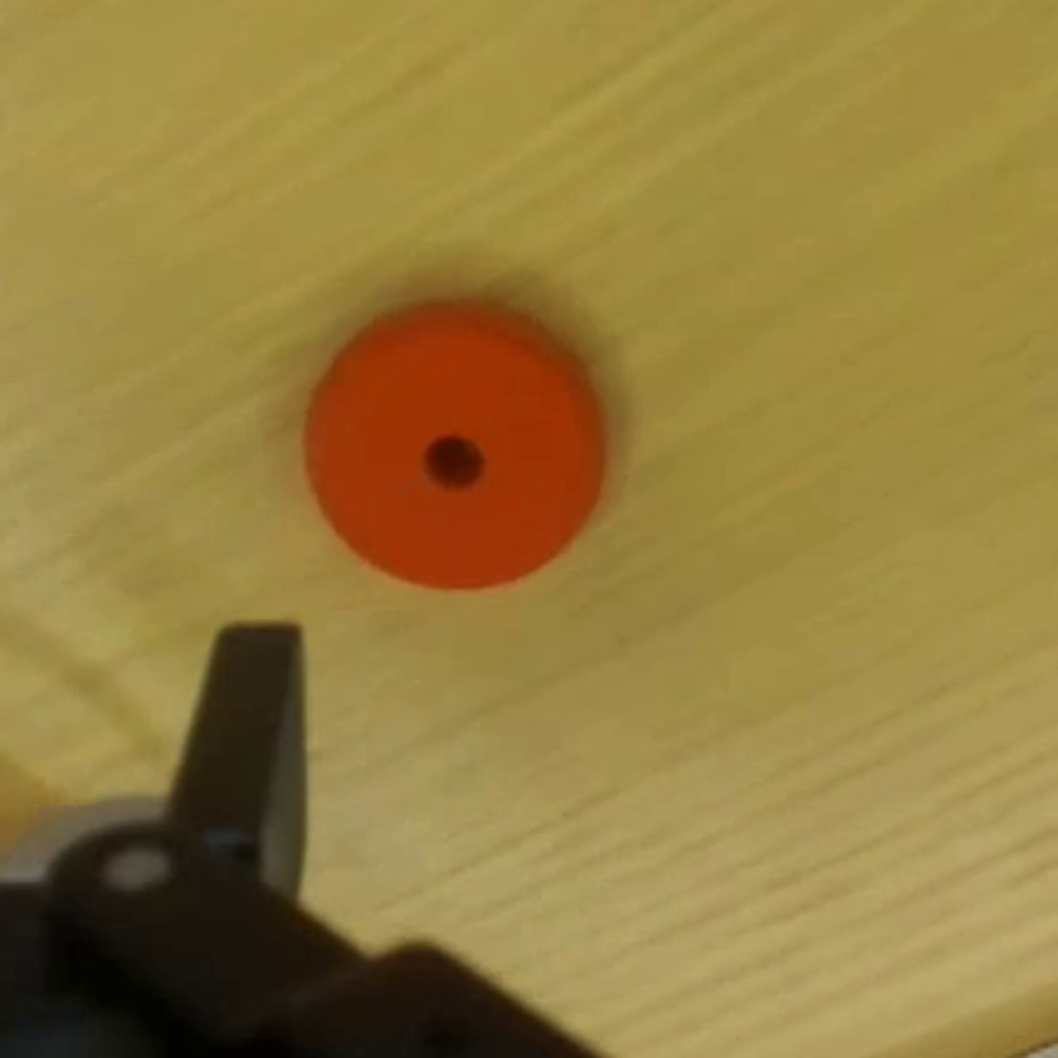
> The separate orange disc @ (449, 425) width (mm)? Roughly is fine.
37 mm
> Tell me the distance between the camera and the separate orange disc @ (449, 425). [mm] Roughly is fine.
217 mm
